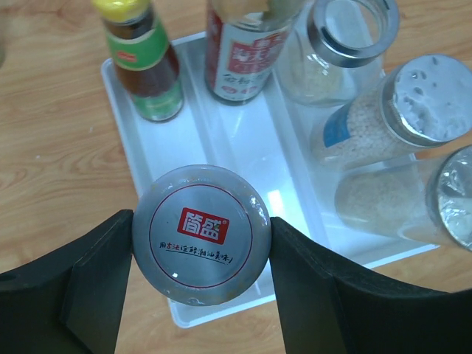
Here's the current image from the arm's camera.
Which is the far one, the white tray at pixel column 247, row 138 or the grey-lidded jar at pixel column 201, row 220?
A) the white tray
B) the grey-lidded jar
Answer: A
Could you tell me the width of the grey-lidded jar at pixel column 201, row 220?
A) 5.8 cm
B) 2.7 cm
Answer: A
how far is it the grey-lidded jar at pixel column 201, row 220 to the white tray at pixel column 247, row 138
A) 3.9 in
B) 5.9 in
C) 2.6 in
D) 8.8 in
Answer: D
